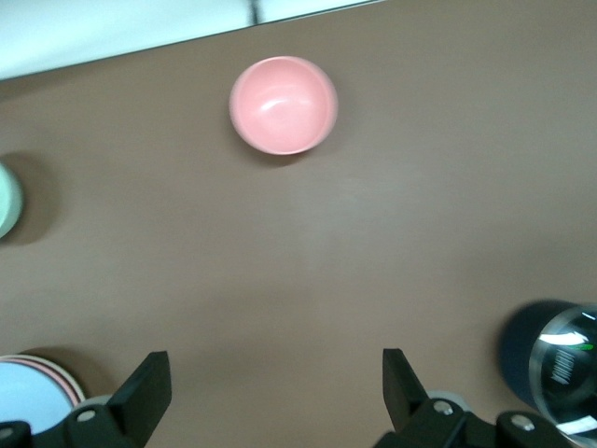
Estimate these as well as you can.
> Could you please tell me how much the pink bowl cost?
Sorry, the photo can't show that.
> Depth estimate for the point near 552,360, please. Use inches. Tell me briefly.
Depth: 17.7 inches.
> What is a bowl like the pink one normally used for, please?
Holding food
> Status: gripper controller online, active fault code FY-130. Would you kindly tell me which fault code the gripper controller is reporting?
The gripper controller is reporting fault code FY-130.
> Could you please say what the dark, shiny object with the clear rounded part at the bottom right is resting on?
It is resting on the plain brownish-grey surface.
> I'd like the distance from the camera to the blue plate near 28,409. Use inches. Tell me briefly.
18.3 inches, roughly.
